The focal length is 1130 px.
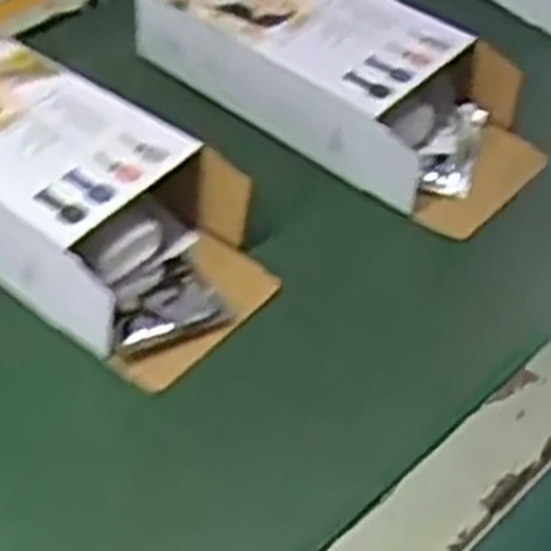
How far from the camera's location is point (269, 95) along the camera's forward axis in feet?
2.122

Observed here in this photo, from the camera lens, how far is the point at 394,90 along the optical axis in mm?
613

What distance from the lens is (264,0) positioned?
67.5 centimetres

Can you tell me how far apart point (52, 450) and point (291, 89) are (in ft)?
0.773

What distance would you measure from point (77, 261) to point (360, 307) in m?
0.153

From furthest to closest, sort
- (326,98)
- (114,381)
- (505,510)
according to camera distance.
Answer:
(326,98) > (114,381) > (505,510)

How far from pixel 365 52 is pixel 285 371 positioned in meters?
0.192

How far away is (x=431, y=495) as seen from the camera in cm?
48.6

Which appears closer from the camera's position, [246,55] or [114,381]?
[114,381]

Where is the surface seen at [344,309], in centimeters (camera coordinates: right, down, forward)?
(3.6, 1.8, 59.2)

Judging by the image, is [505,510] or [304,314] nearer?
[505,510]

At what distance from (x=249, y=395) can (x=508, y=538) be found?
152 millimetres

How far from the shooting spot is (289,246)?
1.940 ft

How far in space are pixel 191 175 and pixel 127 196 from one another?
4.7 centimetres

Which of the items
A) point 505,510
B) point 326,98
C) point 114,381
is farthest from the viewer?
point 326,98

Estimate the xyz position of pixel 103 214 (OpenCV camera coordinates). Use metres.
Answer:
(-0.084, -0.030, 0.552)

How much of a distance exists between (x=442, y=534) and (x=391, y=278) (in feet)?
0.555

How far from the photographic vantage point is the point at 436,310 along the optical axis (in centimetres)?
61.0

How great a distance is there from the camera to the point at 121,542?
0.565 meters

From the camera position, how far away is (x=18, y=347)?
560 millimetres

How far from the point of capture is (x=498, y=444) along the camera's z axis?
51.5 centimetres

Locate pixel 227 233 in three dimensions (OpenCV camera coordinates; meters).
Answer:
(-0.025, -0.022, 0.597)

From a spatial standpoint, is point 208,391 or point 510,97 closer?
point 208,391
